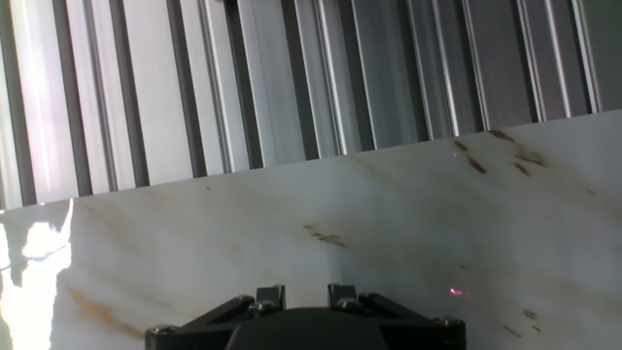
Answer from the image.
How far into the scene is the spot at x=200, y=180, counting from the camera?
30.4 cm.

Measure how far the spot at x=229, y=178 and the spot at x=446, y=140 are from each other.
15.4 cm.

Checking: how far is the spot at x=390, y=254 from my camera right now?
30.4 cm.

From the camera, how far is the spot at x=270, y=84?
31.1 cm.

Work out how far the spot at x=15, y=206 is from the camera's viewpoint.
30.4 cm.

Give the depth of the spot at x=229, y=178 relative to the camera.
30.5 cm.

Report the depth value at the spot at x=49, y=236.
30.2 cm.

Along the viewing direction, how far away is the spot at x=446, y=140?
30.7 cm.

